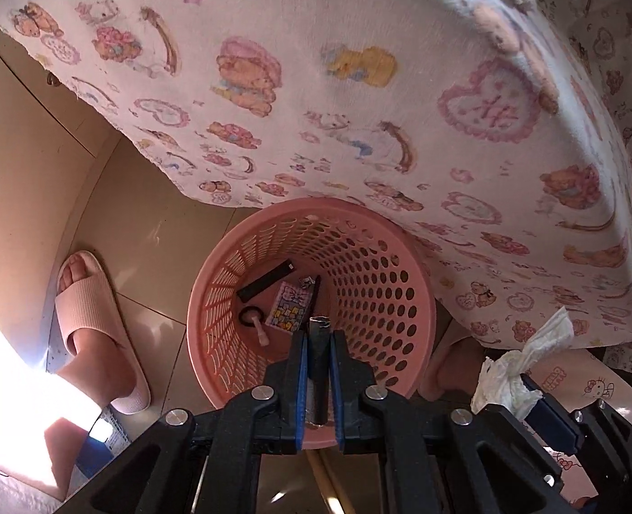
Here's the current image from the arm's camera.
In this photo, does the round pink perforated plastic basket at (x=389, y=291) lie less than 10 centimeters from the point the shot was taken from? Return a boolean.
false

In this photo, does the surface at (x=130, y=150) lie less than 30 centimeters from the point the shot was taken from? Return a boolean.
false

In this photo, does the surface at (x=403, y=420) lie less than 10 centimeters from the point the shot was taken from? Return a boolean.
true

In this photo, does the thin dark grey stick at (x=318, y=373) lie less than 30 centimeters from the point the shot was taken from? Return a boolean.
true

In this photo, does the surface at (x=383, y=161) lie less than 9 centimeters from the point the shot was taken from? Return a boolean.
false

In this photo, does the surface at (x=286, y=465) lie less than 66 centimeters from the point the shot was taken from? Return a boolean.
true

